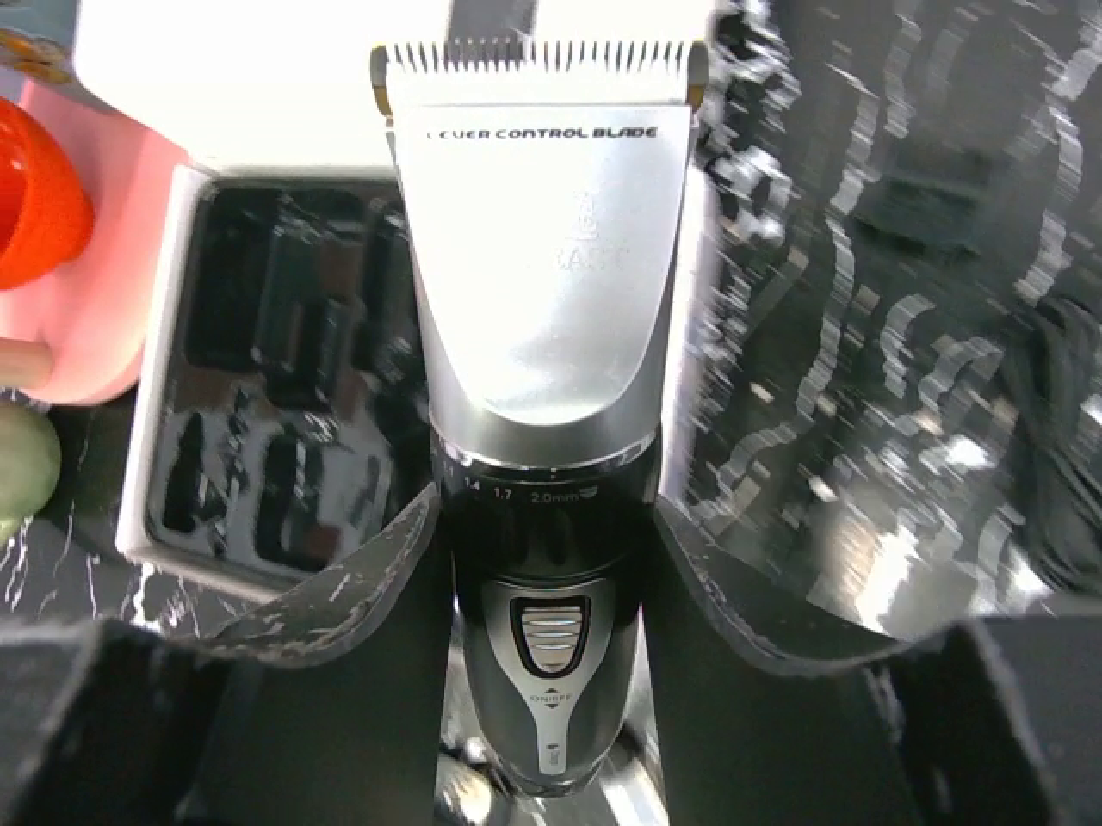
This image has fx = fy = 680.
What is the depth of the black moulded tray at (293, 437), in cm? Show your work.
Real span ≈ 19.5 cm
Edges: (273, 585), (333, 183)
Span in pixels = sqrt((333 - 273)^2 + (585 - 183)^2) = 406 px
Depth = focal length * real span / span in pixels = 680 * 19.5 / 406 = 32.7 cm
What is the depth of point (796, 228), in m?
0.295
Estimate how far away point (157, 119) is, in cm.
32.7
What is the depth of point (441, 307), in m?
0.093
